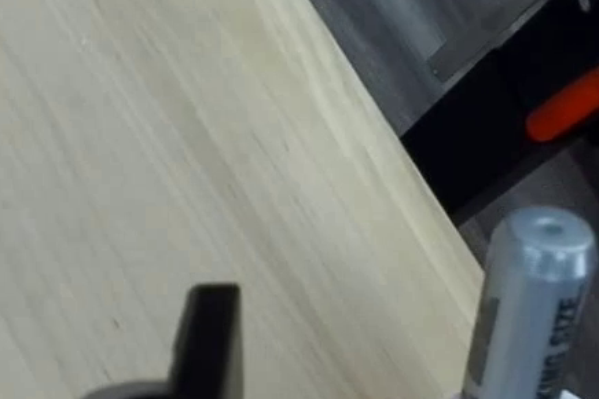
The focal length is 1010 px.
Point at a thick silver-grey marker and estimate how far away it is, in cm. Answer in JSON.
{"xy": [544, 240], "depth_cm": 19.0}
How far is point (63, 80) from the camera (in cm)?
31.1
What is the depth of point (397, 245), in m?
0.34
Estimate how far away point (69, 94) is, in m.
0.31
